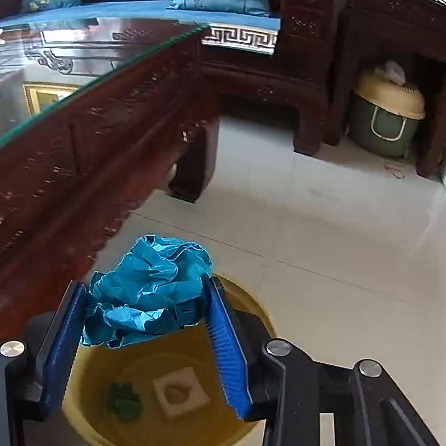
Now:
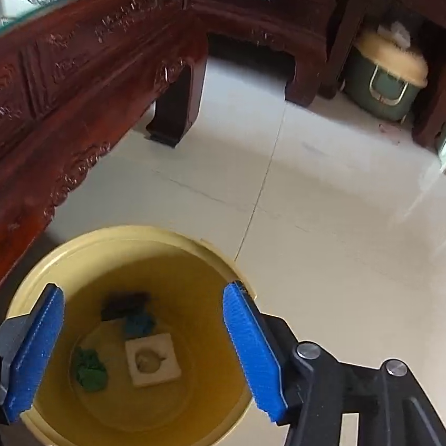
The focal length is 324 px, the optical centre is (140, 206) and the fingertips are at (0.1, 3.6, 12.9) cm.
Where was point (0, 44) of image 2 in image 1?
[54, 118]
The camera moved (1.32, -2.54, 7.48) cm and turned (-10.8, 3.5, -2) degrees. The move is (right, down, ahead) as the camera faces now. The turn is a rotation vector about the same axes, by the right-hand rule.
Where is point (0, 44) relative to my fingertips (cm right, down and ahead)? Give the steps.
In image 1: (54, 118)
Lens distortion: too large to triangulate
Depth by eye ≈ 23.5 cm
Right of the camera ≈ -12.1 cm
Down from the camera ≈ -14.0 cm
Offset = (right, down, depth) − fingertips = (-12.1, -14.0, 23.5) − (0.1, 3.6, 12.9) = (-12.2, -17.6, 10.6) cm
Between the fingers? no
